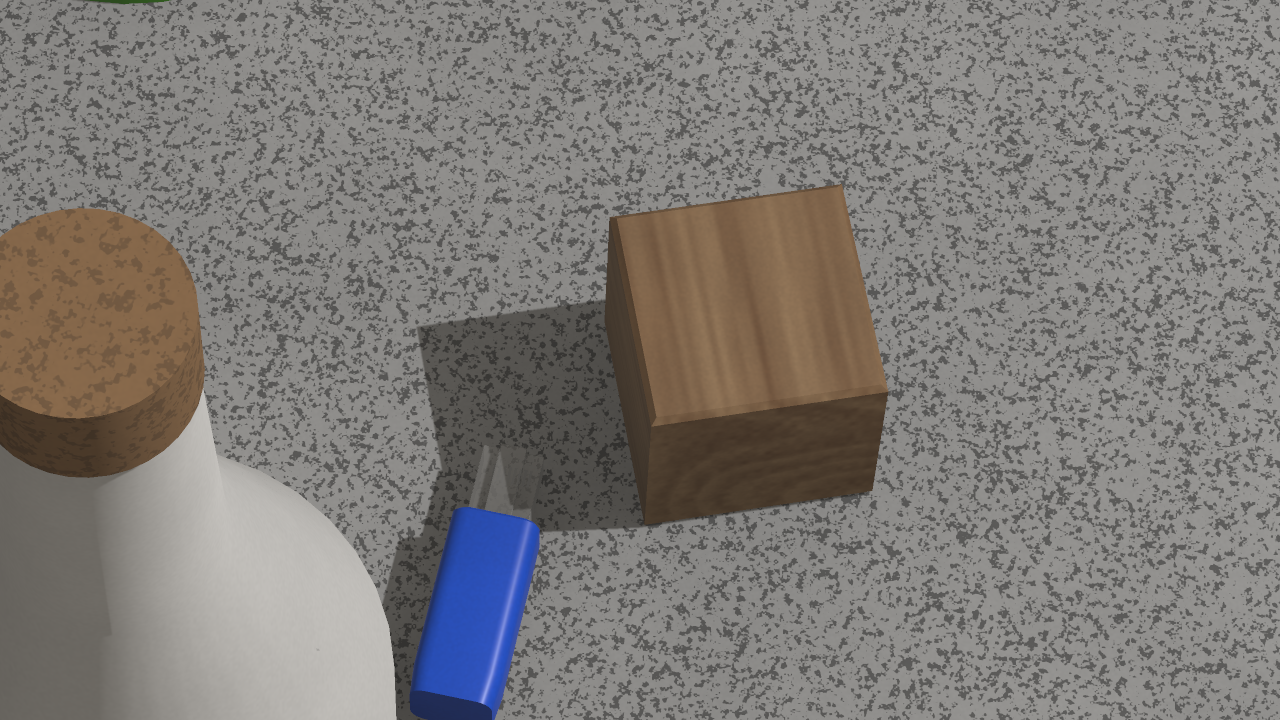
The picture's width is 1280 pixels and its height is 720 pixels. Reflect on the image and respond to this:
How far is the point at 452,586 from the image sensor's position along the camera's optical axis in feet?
3.047

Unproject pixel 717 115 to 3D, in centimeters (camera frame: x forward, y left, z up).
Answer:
(99.3, -1.5, 4.9)

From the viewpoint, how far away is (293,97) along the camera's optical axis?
99.2 cm

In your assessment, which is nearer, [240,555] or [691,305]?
[240,555]

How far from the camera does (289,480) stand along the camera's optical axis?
0.953 m

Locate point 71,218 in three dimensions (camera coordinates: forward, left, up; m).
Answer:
(0.636, 0.072, 0.018)

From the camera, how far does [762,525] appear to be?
0.952 m

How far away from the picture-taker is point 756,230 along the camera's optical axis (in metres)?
0.931

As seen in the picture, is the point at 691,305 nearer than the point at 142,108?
Yes

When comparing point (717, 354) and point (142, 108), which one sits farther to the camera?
point (142, 108)

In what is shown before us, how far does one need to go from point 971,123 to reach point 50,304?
39.2 cm

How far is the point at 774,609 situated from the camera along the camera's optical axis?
3.097ft

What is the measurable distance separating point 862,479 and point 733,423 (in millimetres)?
42

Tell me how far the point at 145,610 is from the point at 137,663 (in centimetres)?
1.1

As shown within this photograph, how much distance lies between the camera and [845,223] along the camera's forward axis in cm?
93.2

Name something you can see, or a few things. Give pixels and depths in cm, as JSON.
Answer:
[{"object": "block", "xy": [744, 353], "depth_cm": 91.9}]

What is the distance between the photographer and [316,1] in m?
1.002

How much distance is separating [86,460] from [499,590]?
30.0 centimetres
